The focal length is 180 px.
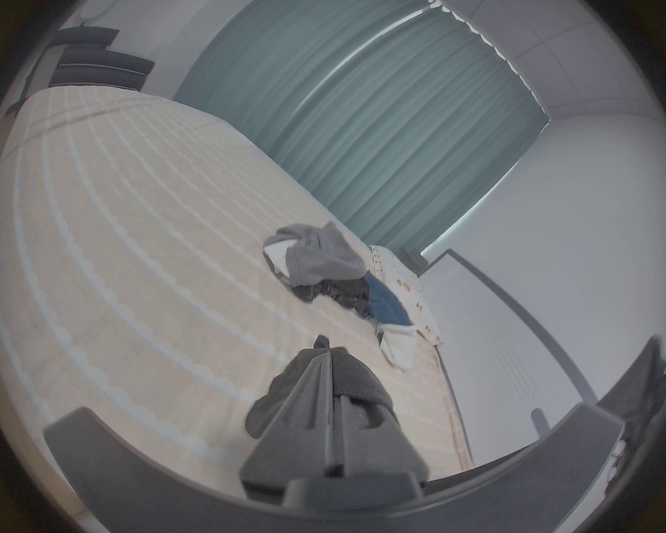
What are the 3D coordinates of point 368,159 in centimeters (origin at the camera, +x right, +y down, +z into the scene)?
(29.7, -88.2, 134.2)

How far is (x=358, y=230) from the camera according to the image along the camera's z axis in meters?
1.603

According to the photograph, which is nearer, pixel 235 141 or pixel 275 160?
pixel 235 141

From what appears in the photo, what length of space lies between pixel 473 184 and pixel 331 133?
1321 mm

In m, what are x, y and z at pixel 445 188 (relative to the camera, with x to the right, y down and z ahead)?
(0.987, -0.672, 1.336)

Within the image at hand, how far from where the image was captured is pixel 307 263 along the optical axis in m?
0.355

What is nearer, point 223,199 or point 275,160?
point 223,199

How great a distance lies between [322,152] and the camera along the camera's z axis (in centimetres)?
136.5

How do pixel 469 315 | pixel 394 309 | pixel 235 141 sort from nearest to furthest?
pixel 394 309, pixel 469 315, pixel 235 141

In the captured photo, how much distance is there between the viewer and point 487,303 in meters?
0.688

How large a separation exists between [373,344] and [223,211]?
0.512 metres

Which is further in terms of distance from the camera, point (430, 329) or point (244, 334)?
point (430, 329)

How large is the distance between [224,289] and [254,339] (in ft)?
0.305

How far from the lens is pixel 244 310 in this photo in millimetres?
262

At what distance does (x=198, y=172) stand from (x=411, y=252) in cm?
163.1

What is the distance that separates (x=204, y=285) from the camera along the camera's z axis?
0.776 feet

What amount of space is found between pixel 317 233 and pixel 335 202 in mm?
1191

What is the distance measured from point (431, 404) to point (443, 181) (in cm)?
159.9

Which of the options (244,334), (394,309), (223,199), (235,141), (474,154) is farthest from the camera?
(474,154)

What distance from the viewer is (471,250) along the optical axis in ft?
3.440

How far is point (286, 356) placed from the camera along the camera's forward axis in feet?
0.847

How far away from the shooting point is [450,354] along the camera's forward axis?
0.674 meters

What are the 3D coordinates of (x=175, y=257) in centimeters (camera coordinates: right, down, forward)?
(-23.9, -1.3, 22.0)
